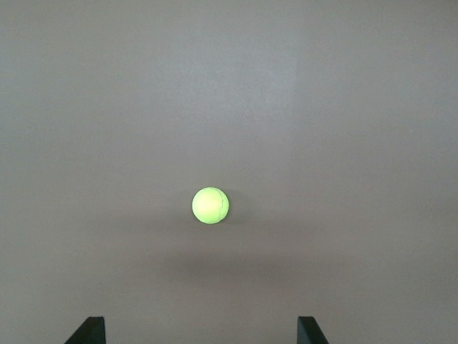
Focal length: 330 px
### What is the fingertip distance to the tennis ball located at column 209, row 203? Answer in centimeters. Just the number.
41.0

